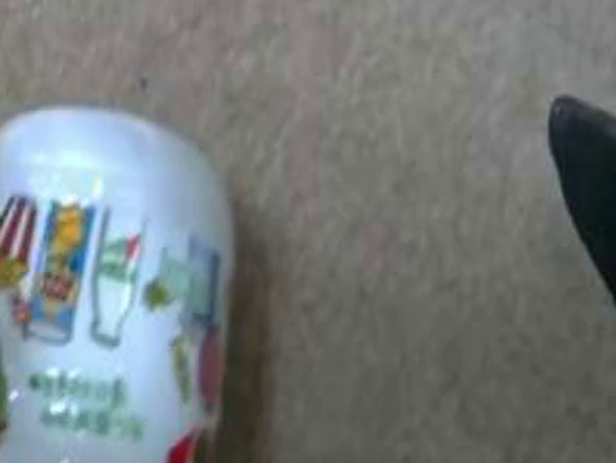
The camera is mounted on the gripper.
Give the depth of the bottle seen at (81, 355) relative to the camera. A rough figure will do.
Approx. 114 mm

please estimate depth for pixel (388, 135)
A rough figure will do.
Approx. 180 mm

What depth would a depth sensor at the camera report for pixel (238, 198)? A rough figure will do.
Approx. 173 mm

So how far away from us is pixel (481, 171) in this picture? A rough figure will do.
Approx. 182 mm

